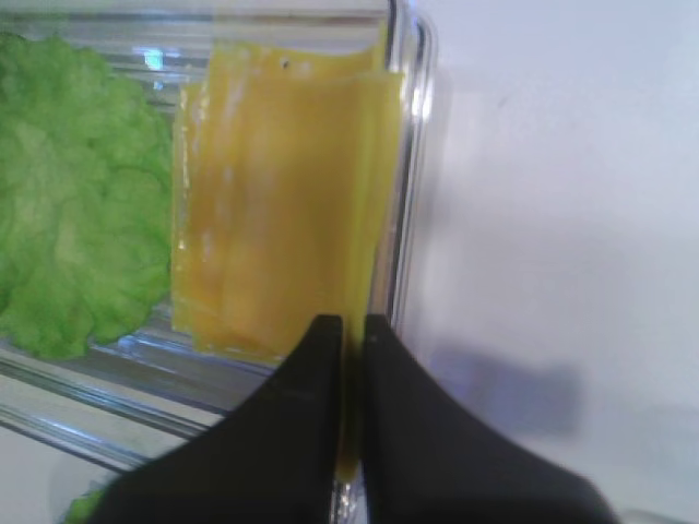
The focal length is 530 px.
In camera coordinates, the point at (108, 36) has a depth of 19.0cm.
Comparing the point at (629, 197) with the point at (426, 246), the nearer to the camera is the point at (629, 197).
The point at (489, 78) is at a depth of 17.2cm.
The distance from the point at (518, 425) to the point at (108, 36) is 19.6cm.
